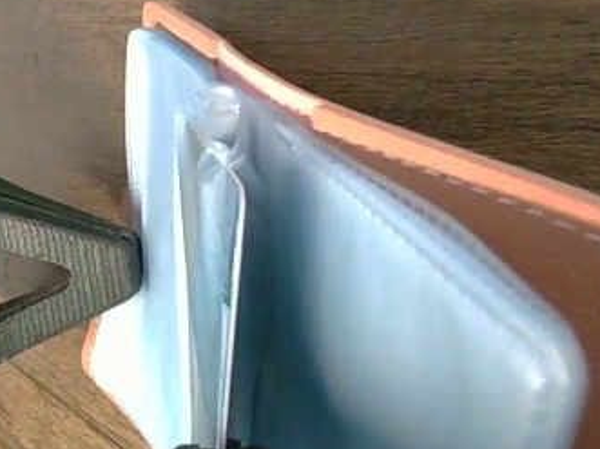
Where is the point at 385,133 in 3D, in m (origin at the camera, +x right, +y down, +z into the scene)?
(0.015, -0.016, 0.129)

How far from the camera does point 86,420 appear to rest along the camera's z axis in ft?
0.663

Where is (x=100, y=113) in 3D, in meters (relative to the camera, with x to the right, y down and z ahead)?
(-0.059, -0.033, 0.203)

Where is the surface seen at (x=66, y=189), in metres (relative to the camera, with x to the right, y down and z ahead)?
(-0.073, -0.011, 0.214)

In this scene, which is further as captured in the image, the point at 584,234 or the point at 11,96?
the point at 11,96

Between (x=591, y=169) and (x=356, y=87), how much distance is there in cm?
4.8

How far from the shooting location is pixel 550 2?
0.117 metres

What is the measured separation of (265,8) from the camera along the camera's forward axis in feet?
0.521

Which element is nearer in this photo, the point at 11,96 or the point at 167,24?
the point at 167,24

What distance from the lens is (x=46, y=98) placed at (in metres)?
0.225

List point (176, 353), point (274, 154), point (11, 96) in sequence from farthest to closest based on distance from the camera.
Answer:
point (11, 96) > point (176, 353) > point (274, 154)

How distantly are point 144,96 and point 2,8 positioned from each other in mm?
120

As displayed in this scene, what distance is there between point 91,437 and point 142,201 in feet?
0.255

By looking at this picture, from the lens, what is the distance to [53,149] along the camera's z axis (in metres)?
0.220

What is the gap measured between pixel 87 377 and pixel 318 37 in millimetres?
119

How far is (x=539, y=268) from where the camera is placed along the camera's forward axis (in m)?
0.109

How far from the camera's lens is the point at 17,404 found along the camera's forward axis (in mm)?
232

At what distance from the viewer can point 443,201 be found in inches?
4.69

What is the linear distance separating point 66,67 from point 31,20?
0.107ft

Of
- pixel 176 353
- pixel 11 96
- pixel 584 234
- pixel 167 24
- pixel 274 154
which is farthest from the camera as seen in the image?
pixel 11 96

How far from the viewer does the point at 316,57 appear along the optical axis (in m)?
0.149

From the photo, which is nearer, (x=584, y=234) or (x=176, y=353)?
(x=584, y=234)
